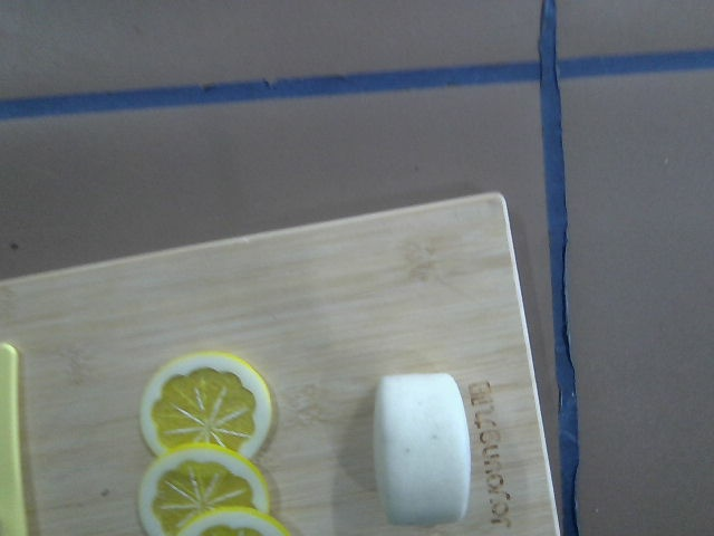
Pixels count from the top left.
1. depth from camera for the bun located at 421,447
0.198 meters
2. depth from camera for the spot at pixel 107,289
0.237 meters
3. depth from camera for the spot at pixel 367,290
0.237 meters
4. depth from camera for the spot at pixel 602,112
0.250 meters
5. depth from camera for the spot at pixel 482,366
0.237 meters
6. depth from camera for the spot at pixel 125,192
0.248 meters
